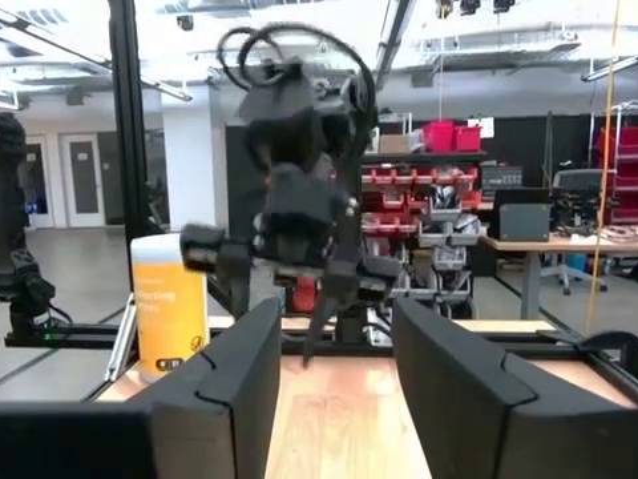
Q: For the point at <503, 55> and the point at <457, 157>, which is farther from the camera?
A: It's the point at <503, 55>.
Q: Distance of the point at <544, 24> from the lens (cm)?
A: About 435 cm from the camera.
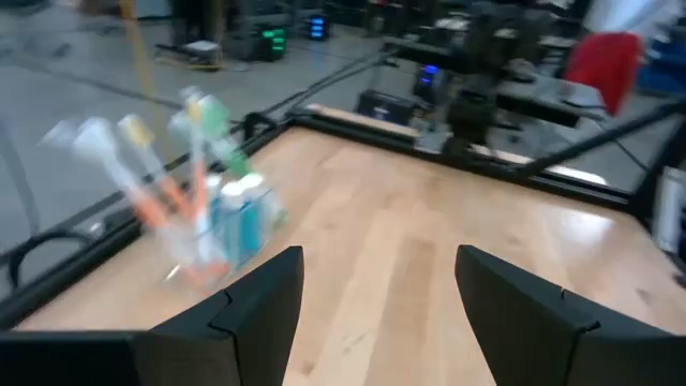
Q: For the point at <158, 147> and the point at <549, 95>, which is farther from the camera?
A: It's the point at <158, 147>.
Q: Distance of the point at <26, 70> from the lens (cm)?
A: About 311 cm from the camera.
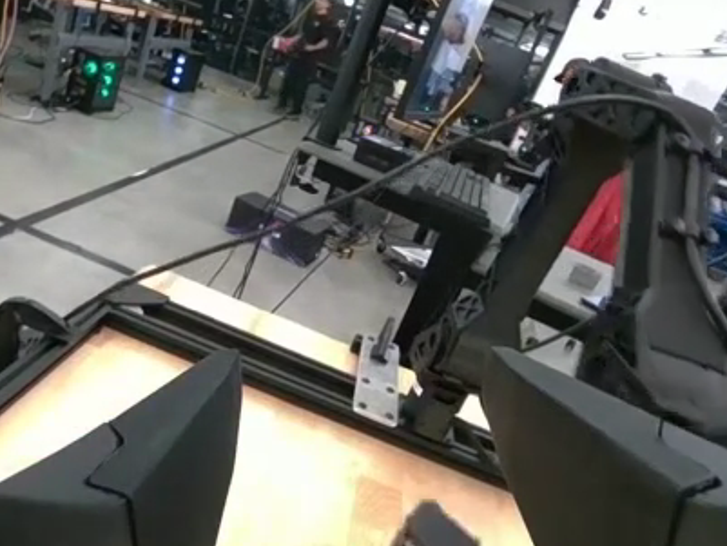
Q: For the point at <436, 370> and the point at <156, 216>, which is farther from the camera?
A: It's the point at <156, 216>.
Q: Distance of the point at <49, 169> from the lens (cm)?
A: About 301 cm from the camera.
